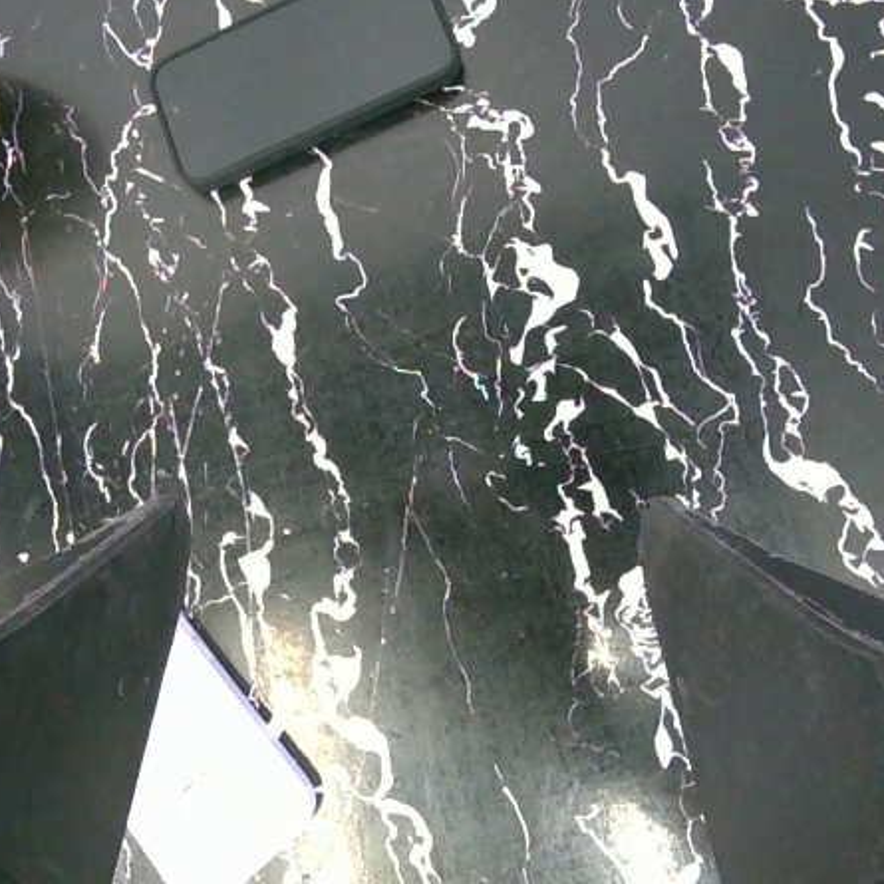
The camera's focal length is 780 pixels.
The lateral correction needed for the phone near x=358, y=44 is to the left.
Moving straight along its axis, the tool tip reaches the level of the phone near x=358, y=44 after 30.0 cm.
